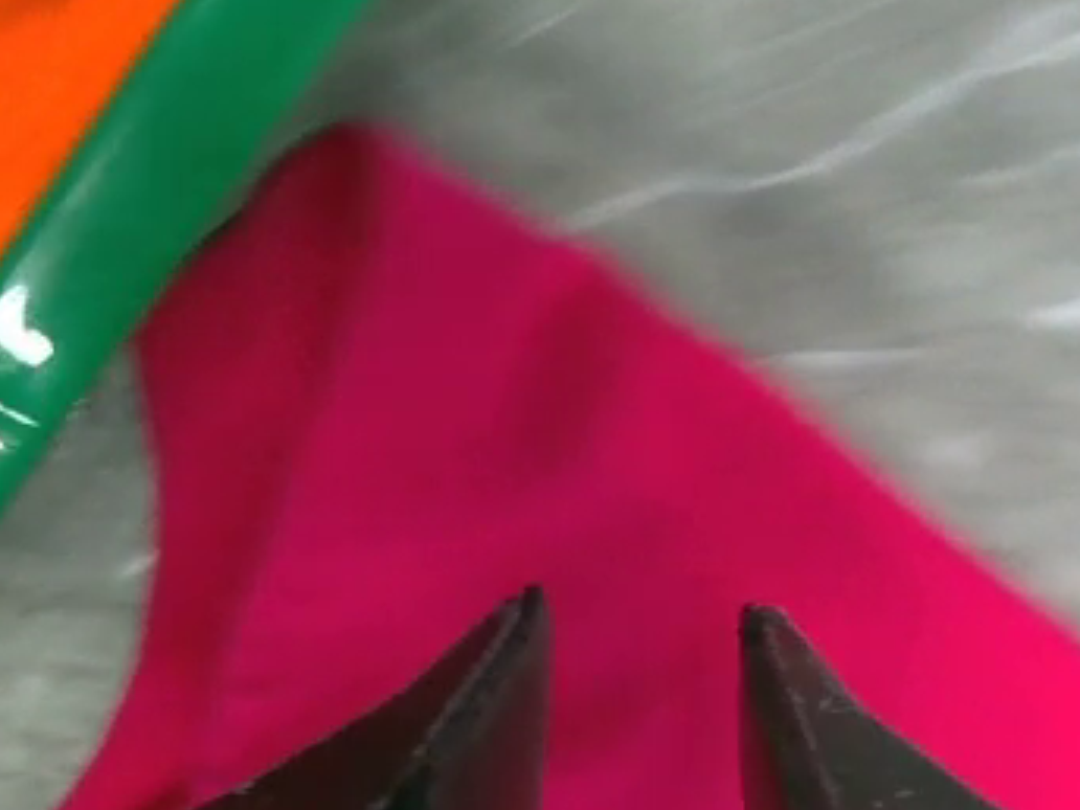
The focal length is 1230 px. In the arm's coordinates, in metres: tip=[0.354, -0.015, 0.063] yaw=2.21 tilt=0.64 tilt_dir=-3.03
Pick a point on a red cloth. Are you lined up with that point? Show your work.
Red cloth: at (425, 412)
Where the gripper would land, going straight down: (547, 501)
Gap right in the picture ~ -0.017 m
Gap up in the picture ~ 0.017 m
Picture right, in the arm's axes = (cos(yaw), sin(yaw)) = (cos(2.21), sin(2.21)) = (-0.597, 0.803)
Picture up, in the arm's axes = (-sin(yaw), cos(yaw)) = (-0.803, -0.597)
Move = gap right * picture right + gap up * picture up = -0.017 * (-0.597, 0.803) + 0.017 * (-0.803, -0.597) = (-0.004, -0.024) m
Goal = tip + move = (0.354, -0.015) + (-0.004, -0.024) = (0.350, -0.039) m
Distance to move = sqrt((-0.004)**2 + (-0.024)**2) = 0.024 m
Lined up (within 0.02 m)? 0.024 >= 0.02, so no
